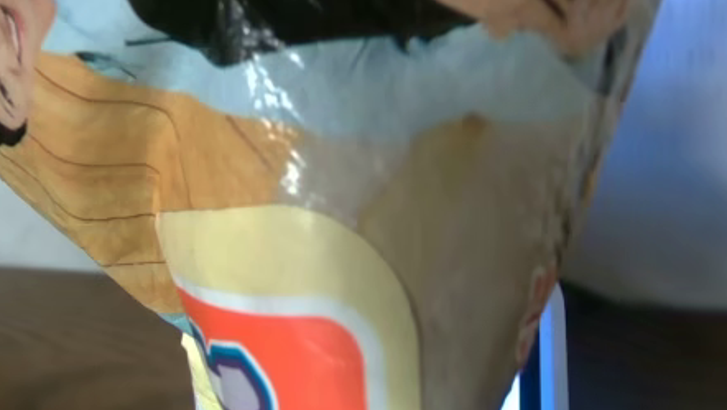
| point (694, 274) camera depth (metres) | 0.24 |
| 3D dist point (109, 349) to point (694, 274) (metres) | 0.34 |
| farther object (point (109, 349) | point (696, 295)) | point (109, 349) |
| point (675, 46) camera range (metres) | 0.18 |
